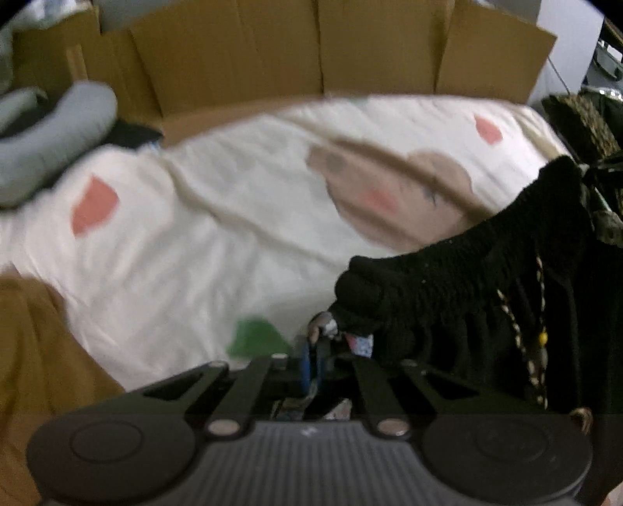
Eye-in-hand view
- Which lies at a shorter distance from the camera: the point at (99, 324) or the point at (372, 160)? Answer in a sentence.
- Checking the point at (99, 324) against the point at (372, 160), the one with less depth is the point at (99, 324).
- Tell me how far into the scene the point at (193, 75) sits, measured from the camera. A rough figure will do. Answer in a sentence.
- From the look of it, the point at (193, 75) is 16 in from the camera.
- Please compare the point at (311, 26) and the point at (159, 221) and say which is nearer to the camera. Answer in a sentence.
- In the depth comparison of the point at (311, 26) and the point at (159, 221), the closer one is the point at (159, 221).
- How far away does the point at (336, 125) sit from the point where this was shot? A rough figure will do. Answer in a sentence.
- Measured from the camera, the point at (336, 125) is 14 in away.
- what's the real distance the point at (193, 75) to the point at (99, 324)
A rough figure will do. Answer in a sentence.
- The segment joining the point at (193, 75) and the point at (99, 324) has a length of 18 in.
